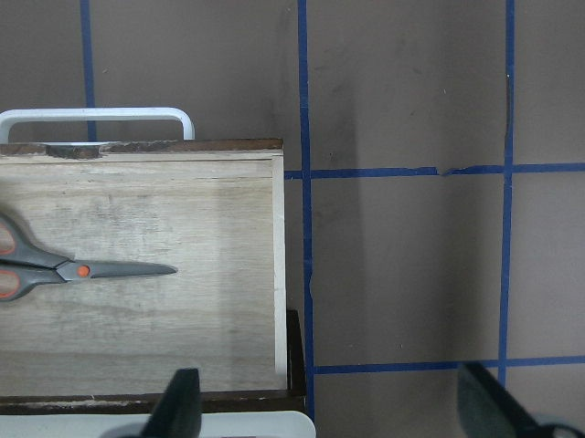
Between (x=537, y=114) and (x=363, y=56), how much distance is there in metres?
0.216

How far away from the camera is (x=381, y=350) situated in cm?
51.7

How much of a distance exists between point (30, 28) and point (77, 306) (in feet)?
1.061

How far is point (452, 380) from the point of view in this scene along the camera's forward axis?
523mm

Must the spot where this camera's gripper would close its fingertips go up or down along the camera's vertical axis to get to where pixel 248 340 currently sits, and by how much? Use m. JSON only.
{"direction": "down", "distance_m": 0.054}

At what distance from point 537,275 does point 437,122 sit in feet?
0.735

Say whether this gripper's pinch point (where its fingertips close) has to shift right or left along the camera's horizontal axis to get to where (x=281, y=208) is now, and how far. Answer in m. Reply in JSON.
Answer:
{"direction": "left", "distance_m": 0.024}

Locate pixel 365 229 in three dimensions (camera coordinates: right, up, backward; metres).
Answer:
(0.080, -0.016, -0.503)

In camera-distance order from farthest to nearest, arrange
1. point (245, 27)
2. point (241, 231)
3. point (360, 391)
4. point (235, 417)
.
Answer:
1. point (360, 391)
2. point (245, 27)
3. point (241, 231)
4. point (235, 417)

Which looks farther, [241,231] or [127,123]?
[127,123]

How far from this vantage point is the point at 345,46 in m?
0.483

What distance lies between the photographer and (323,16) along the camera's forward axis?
479 millimetres

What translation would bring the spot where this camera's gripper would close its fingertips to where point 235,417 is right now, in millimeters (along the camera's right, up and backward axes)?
(-54, -80, -134)

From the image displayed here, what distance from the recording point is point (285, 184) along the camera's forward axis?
496 mm

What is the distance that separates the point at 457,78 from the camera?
1.606 feet

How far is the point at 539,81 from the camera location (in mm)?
492

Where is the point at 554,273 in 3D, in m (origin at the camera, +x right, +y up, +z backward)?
(0.313, -0.070, -0.514)

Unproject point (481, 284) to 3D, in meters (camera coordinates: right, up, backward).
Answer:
(0.223, -0.083, -0.513)

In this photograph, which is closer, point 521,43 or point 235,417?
point 235,417

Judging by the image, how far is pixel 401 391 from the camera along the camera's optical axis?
52.3cm

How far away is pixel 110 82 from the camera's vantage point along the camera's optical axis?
0.481 meters

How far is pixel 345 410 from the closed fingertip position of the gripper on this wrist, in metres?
0.408

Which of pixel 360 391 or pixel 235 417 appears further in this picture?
pixel 360 391

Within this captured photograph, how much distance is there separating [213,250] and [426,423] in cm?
35.9

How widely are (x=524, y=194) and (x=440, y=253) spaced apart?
0.122 m

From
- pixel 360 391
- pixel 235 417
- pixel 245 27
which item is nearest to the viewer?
pixel 235 417

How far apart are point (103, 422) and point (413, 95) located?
0.438m
